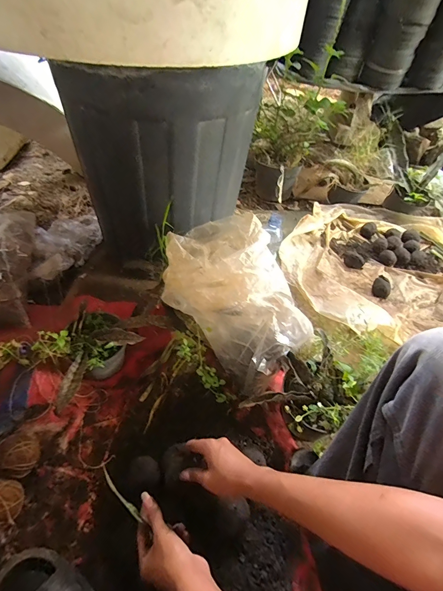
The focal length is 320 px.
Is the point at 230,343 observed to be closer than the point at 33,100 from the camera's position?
Yes

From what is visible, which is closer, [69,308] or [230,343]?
[230,343]

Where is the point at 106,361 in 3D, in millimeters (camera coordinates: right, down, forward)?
(-230, 131, 643)

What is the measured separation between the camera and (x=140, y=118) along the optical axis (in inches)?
22.14

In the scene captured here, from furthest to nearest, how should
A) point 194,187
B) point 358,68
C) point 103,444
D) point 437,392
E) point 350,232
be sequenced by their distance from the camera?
point 358,68
point 350,232
point 194,187
point 103,444
point 437,392

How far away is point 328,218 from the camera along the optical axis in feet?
3.88

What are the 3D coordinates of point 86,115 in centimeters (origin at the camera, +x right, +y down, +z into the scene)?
(-25.2, -33.6, 58.9)

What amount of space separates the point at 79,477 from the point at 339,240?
1.01 m

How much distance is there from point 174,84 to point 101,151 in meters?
0.21

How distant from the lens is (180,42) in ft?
1.38

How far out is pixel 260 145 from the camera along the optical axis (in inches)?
46.53

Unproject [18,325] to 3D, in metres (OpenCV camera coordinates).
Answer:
(-0.479, 0.071, 0.753)

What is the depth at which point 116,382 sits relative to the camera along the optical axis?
2.303 feet

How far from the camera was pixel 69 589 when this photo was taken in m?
0.42

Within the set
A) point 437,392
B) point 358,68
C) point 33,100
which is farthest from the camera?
point 358,68

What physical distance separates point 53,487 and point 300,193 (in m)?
1.23

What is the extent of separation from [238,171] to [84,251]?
0.52 m

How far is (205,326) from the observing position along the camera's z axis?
66.5cm

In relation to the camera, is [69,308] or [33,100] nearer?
[69,308]

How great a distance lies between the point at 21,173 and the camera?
1209 mm

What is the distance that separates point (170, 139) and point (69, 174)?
0.84 m

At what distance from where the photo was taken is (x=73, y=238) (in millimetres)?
964

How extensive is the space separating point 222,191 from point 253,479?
59.2cm
